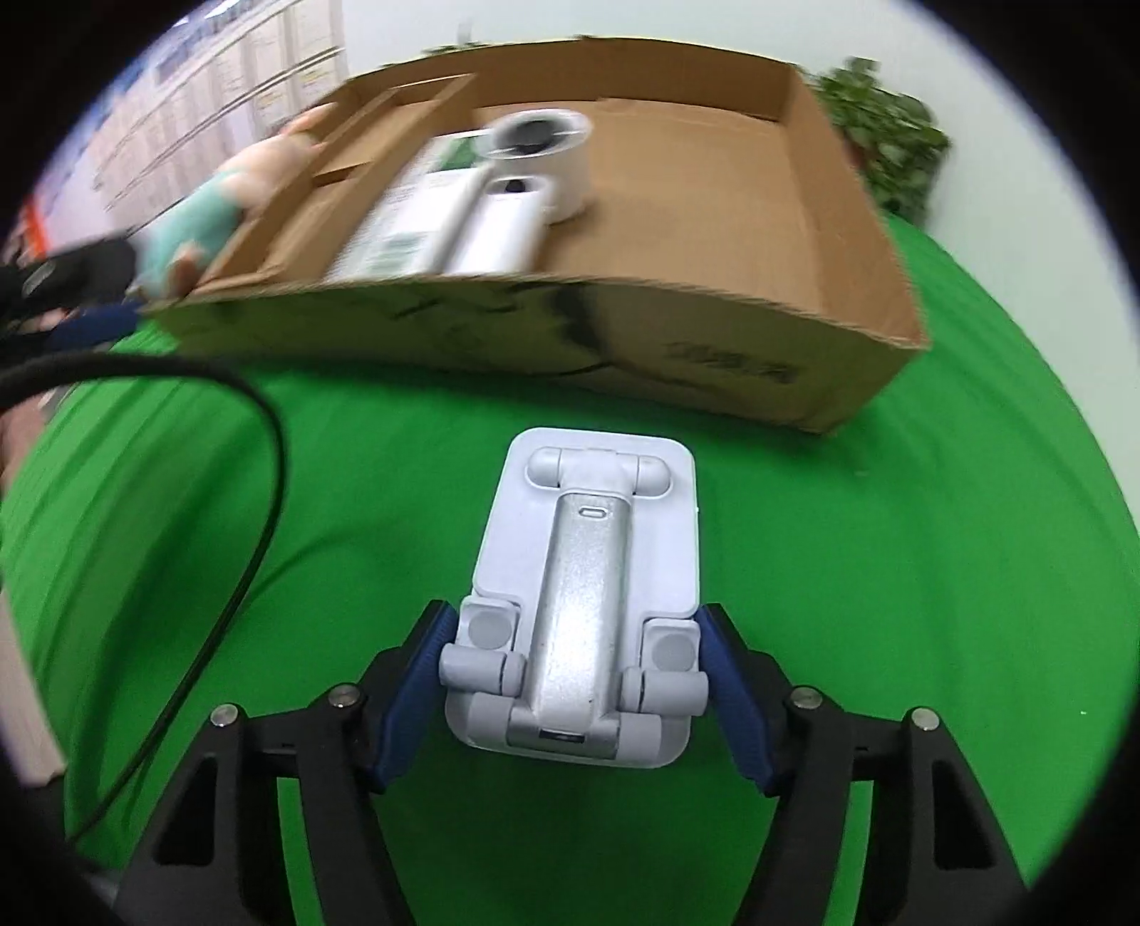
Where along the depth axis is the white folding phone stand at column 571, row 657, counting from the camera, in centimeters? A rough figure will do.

10 centimeters.

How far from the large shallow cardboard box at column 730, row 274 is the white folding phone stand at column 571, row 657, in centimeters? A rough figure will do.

20 centimeters.

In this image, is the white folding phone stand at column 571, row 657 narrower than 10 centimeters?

Yes.

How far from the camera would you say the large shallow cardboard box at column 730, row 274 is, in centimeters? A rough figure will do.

20 centimeters.

